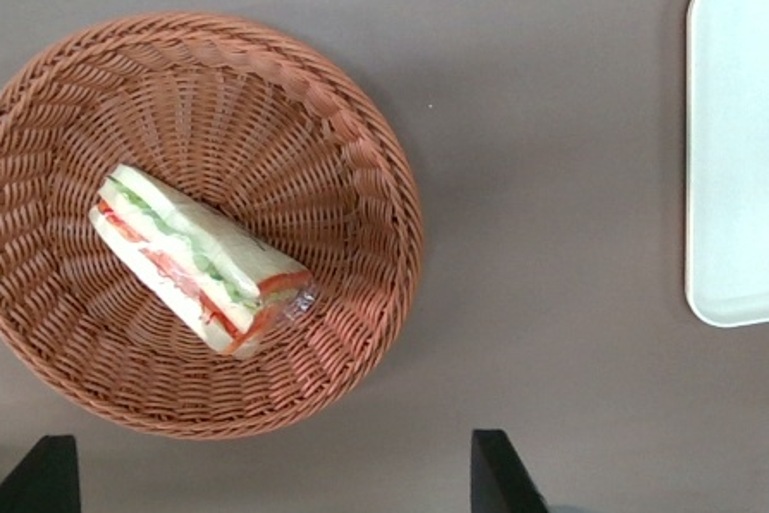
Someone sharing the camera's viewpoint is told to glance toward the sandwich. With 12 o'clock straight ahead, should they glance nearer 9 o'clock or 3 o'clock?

9 o'clock

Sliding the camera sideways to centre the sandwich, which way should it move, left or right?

left

